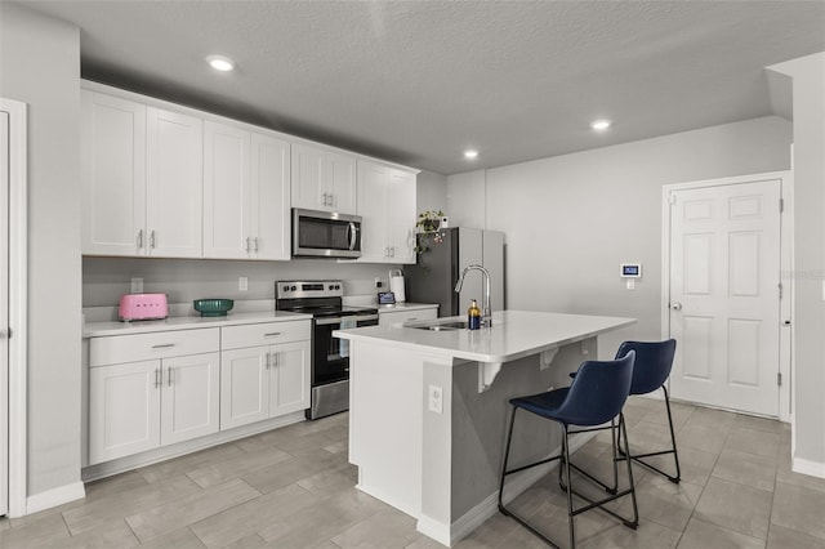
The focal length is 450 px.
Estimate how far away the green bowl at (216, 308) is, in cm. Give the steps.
Endpoints: (193, 306), (233, 306)
Physical span ≈ 31.4 cm
Span in the image = 233 − 193 = 40 px
Depth = focal length × physical span ÷ span in the image = 450 × 31.4 ÷ 40 = 353.2 cm
